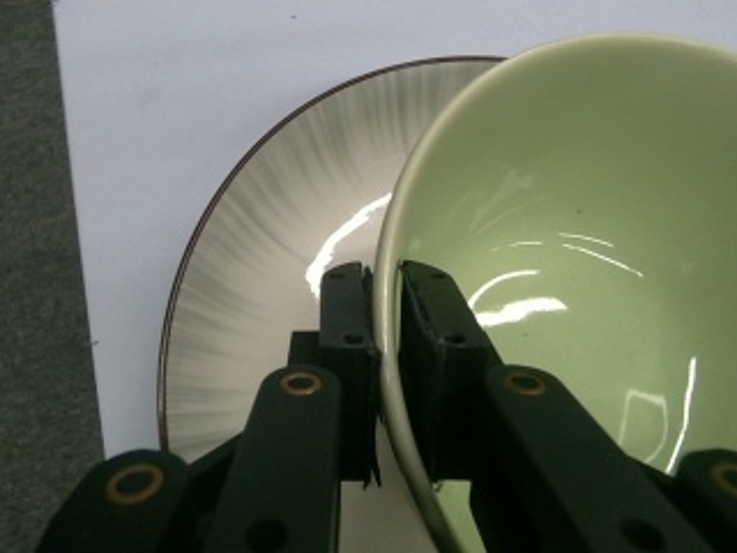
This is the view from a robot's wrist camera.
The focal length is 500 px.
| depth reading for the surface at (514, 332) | 0.14 meters. |
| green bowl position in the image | (604, 266) |
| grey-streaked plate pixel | (259, 286) |
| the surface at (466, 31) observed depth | 0.20 meters. |
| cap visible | NO. |
